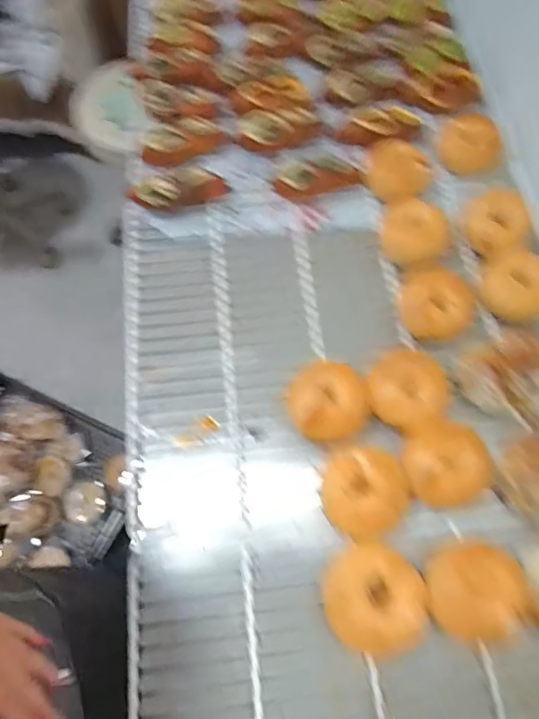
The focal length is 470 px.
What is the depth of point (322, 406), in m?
0.56
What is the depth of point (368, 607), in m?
0.48
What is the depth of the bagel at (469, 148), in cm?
73.1
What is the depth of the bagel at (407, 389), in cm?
59.1
